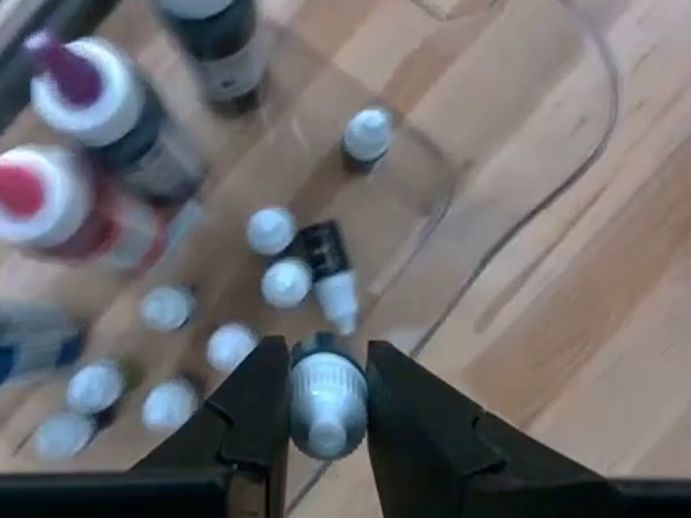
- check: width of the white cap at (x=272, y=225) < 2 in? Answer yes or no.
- yes
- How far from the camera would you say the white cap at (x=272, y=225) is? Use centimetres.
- 22.6 cm
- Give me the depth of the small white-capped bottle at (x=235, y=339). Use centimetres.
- 20.7 cm
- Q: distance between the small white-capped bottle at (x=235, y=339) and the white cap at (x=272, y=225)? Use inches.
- 2.0 in
